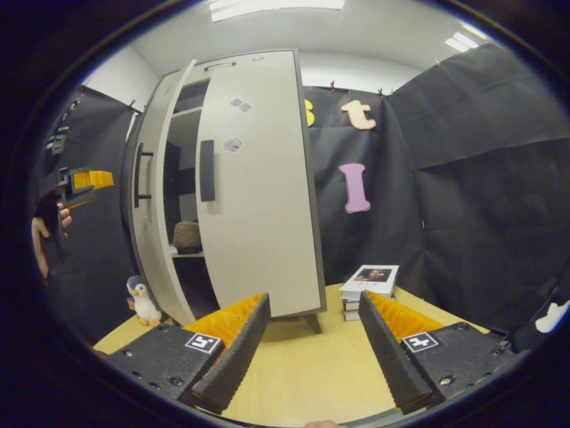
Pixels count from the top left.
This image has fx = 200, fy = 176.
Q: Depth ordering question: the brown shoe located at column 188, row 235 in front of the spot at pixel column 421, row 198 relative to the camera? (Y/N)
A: Y.
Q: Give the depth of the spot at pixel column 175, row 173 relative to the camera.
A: 68.6 centimeters.
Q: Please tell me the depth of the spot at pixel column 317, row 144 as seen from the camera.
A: 97.2 centimeters.
